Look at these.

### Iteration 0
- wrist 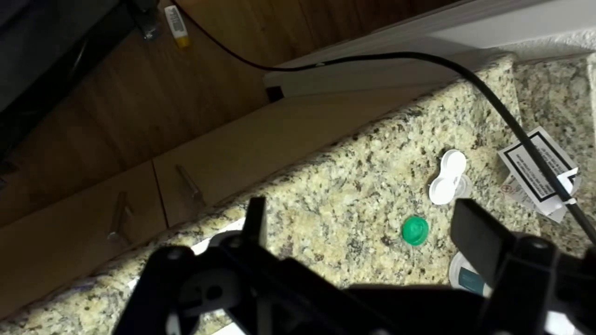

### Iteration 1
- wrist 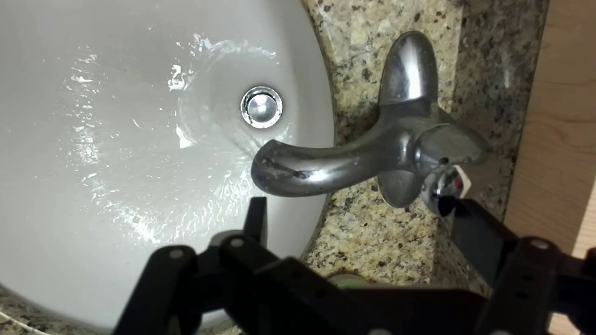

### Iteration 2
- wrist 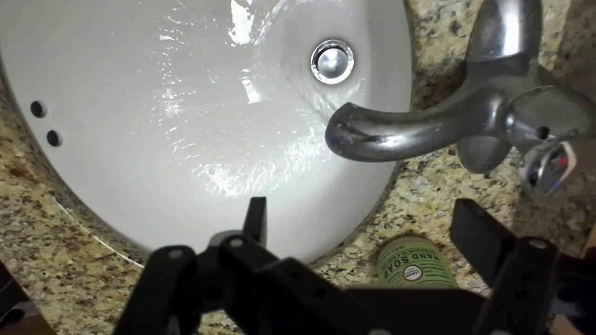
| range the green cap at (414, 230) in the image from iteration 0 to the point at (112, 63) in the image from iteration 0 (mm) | 1018 |
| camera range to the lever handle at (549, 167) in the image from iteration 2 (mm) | 140 |
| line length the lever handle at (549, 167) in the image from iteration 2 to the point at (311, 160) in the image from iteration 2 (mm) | 326 |
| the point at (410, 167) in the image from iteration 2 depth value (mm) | 319 |
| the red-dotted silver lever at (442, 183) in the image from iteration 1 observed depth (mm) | 155 |
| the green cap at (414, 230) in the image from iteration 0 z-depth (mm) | 388 |
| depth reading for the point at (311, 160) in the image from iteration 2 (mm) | 455 |
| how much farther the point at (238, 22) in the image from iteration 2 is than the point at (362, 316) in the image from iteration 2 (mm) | 304 |
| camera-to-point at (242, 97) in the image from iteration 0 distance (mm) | 1201 |
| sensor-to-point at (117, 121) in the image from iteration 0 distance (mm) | 1059 |
